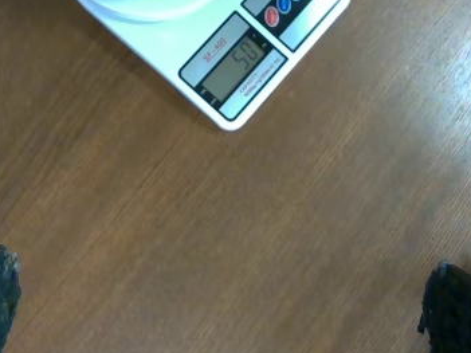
### Looking at the image, is the display situated on the gripper's left or right? Answer in a sentence.
With respect to the fingers, the display is located on the right.

### From the wrist camera view, how far is the scale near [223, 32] from the fingertips in centimeters? Answer in a sentence.
The gap between the jaw tips and the scale is about 26.0 cm.

### Say the depth of the display. Measure in centimeters. Answer in a sentence.
The display sits 33.3 cm from the camera.

